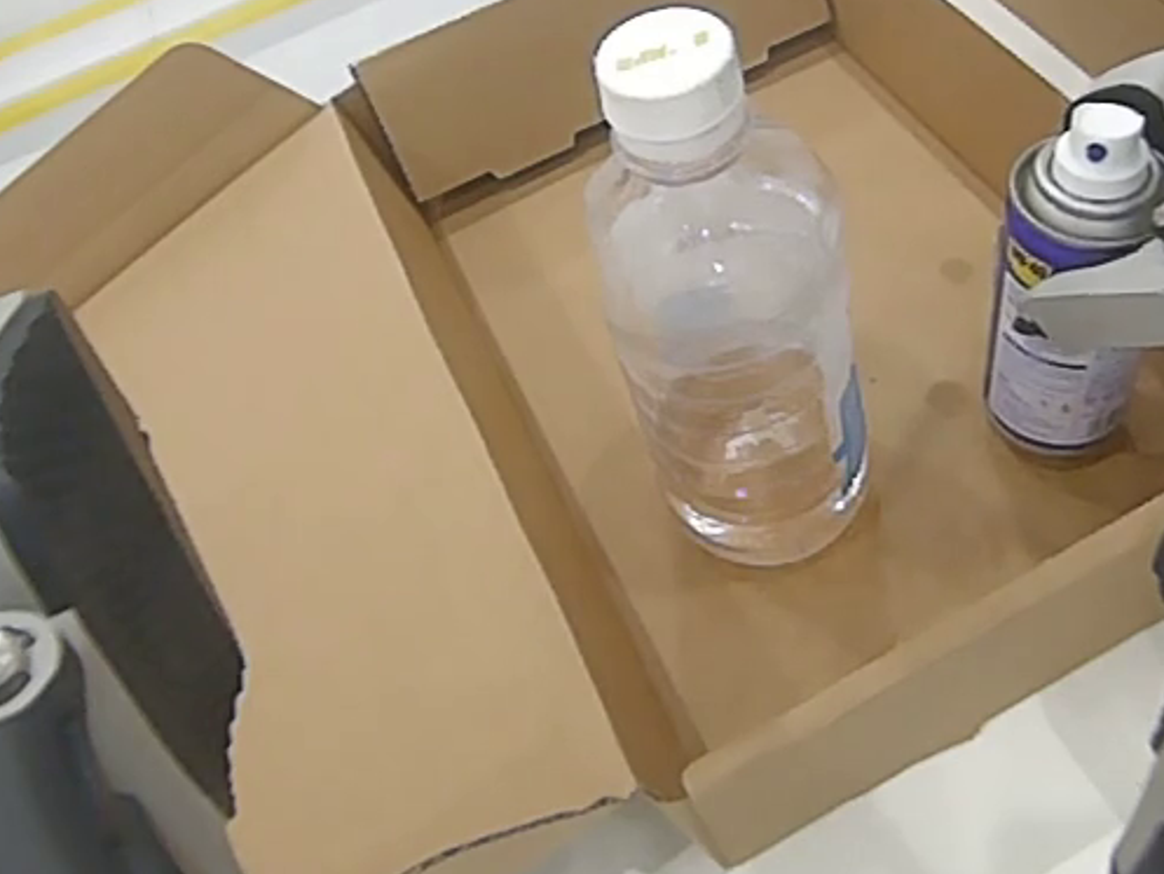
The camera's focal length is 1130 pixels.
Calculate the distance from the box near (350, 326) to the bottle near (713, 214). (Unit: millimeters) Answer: approx. 169 mm
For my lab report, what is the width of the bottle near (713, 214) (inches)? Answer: approx. 2.3 in
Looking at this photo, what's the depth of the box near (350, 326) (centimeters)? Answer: approx. 37.4 cm
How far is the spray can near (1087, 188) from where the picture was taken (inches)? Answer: approx. 11.0 in
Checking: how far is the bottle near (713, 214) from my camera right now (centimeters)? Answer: approx. 25.1 cm
